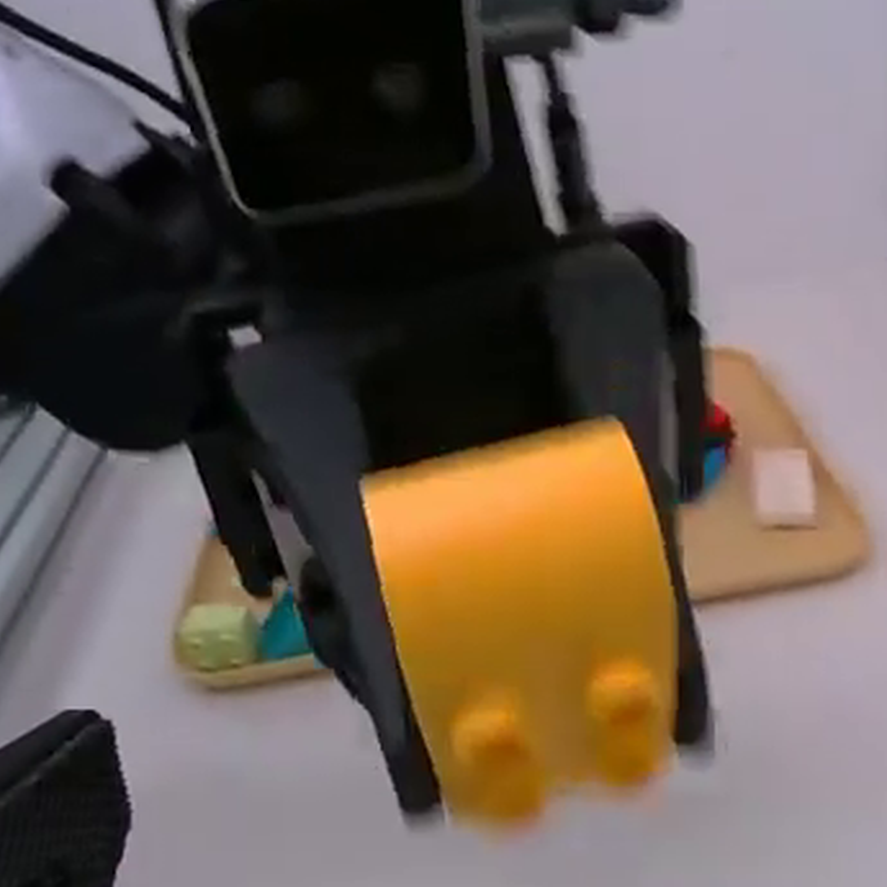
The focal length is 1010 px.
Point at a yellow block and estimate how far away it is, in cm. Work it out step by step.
Position in the image: (528, 592)
Edges: (492, 448), (576, 782)
Apparent span = √((576 - 492)² + (782 - 448)²) = 344 px
Physical span ≈ 4.2 cm
Distance from the camera = focal length · physical span / apparent span = 1010 · 4.2 / 344 = 12.3 cm
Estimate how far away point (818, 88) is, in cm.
82.7
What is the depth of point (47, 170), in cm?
23.9
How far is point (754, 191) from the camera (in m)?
0.86
